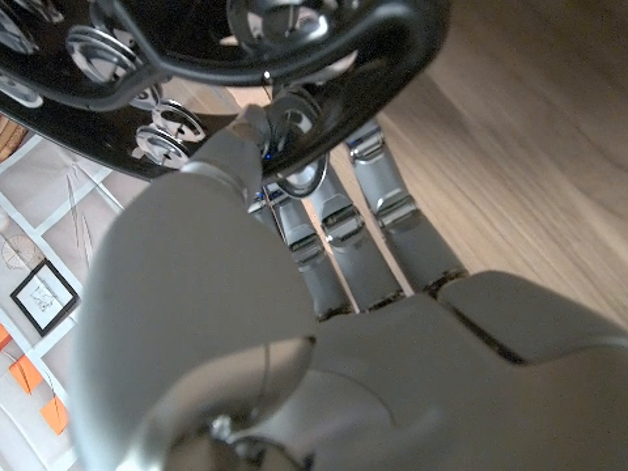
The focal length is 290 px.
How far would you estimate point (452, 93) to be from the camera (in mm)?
137

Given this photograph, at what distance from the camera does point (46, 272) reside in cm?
53.5

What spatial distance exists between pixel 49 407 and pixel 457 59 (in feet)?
2.55

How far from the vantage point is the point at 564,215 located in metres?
0.14

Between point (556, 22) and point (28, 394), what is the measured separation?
81.8cm

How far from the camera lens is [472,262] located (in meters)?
0.22

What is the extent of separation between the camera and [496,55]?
0.374 ft

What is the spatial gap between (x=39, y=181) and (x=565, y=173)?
2.636 ft

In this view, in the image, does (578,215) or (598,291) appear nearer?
(578,215)

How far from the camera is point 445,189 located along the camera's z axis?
0.609 ft

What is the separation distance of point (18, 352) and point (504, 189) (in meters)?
0.79

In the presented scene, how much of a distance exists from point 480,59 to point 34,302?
0.77m

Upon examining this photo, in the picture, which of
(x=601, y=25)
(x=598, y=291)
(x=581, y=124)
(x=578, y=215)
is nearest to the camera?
(x=601, y=25)

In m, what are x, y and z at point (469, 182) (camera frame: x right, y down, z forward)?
(0.082, -0.026, 0.168)

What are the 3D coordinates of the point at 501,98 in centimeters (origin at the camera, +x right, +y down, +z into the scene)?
(7.3, -4.9, 12.4)

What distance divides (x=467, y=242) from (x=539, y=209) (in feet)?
0.20

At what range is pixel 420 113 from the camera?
15.7 cm

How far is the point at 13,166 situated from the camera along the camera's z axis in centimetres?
55.1

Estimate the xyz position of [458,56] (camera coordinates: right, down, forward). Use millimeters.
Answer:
(56, -65, 123)

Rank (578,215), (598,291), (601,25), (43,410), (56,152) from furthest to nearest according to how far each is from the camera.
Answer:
(56,152)
(43,410)
(598,291)
(578,215)
(601,25)

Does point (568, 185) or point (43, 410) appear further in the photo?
point (43, 410)

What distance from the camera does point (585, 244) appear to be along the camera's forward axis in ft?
0.48

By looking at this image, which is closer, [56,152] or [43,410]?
[43,410]
